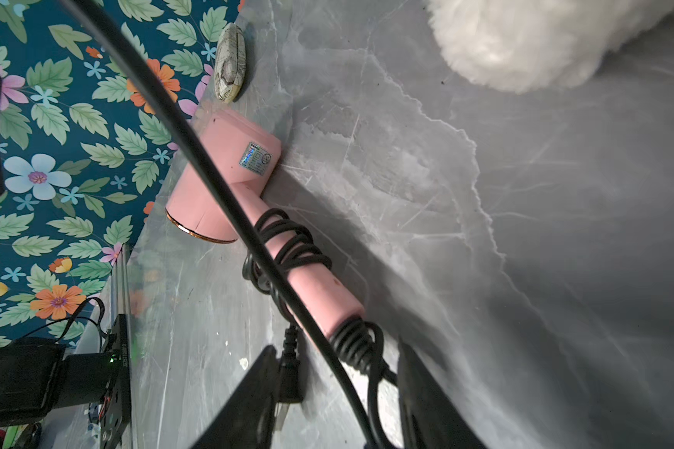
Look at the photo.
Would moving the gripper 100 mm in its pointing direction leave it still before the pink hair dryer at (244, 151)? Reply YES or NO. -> YES
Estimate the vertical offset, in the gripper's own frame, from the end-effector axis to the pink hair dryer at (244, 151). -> 28 mm up
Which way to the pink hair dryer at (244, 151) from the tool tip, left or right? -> left
